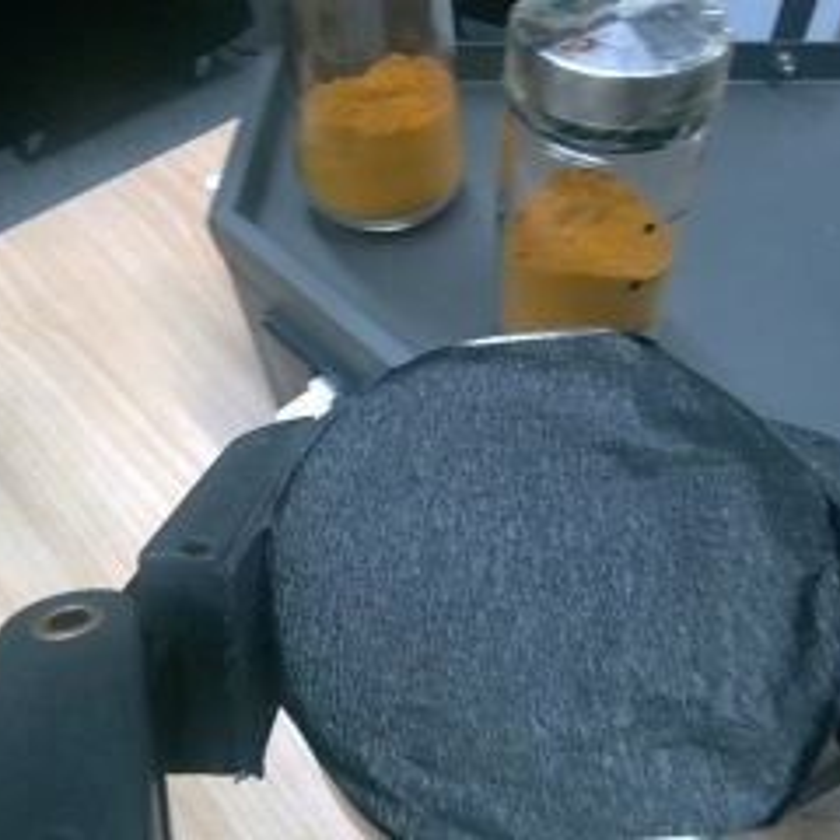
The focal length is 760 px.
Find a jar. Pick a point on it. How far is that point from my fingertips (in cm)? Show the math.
Where the fingertips would meet: pixel (520, 479), depth ~ 11.2 cm
Jar: pixel (614, 64), depth ~ 18.6 cm
Forward = object depth - fingertip depth = 18.6 - 11.2 = 7.4 cm
Right of the fingertips ~ 2.9 cm
Down from the fingertips ~ -9.6 cm
Distance = sqrt(forward**2 + right**2 + down**2) = sqrt(7.4**2 + 2.9**2 + (-9.6)**2) = 12.5 cm
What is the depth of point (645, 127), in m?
0.190
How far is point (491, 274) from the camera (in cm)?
30.3
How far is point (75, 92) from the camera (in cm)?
153.7
